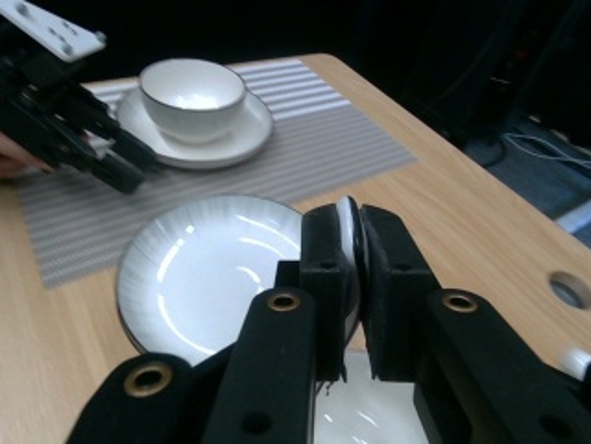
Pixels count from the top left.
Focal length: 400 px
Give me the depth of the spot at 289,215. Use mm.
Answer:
377 mm
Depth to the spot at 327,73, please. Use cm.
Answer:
68.2 cm
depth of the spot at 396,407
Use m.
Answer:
0.221 m
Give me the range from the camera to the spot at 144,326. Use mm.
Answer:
292 mm
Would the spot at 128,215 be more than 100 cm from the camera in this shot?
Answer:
Nope
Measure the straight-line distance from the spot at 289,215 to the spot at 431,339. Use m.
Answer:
0.313 m
